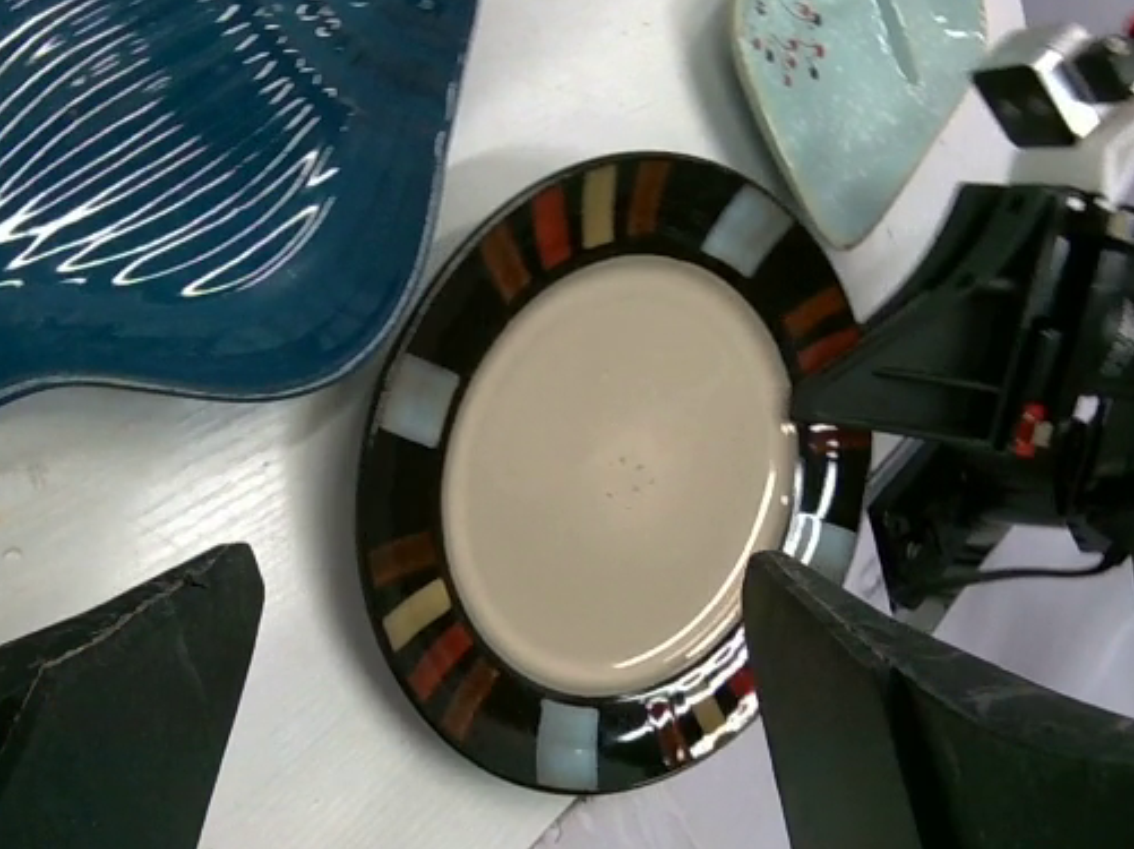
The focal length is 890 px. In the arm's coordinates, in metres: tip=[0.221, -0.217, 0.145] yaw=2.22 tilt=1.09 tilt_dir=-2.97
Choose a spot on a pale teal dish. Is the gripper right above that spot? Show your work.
Pale teal dish: pixel (858, 28)
Spot straight below the gripper: (215, 537)
Offset right in the image ~ 0.306 m
Offset up in the image ~ 0.238 m
Image right, in the arm's axes = (cos(yaw), sin(yaw)) = (cos(2.22), sin(2.22)) = (-0.605, 0.797)
Image up, in the arm's axes = (-sin(yaw), cos(yaw)) = (-0.797, -0.605)
Move = offset right * image right + offset up * image up = 0.306 * (-0.605, 0.797) + 0.238 * (-0.797, -0.605) = (-0.375, 0.100) m
Goal = tip + move = (0.221, -0.217) + (-0.375, 0.100) = (-0.154, -0.117) m
Length of the move = sqrt((-0.375)**2 + 0.100**2) = 0.388 m
Lined up (within 0.02 m)? 0.388 >= 0.02, so no
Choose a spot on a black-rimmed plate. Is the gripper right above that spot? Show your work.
Black-rimmed plate: pixel (677, 209)
Spot straight below the gripper: (215, 537)
Offset right in the image ~ 0.156 m
Offset up in the image ~ 0.115 m
Image right, in the arm's axes = (cos(yaw), sin(yaw)) = (cos(2.22), sin(2.22)) = (-0.605, 0.797)
Image up, in the arm's axes = (-sin(yaw), cos(yaw)) = (-0.797, -0.605)
Move = offset right * image right + offset up * image up = 0.156 * (-0.605, 0.797) + 0.115 * (-0.797, -0.605) = (-0.186, 0.055) m
Goal = tip + move = (0.221, -0.217) + (-0.186, 0.055) = (0.035, -0.162) m
Length of the move = sqrt((-0.186)**2 + 0.055**2) = 0.194 m
Lined up (within 0.02 m)? 0.194 >= 0.02, so no
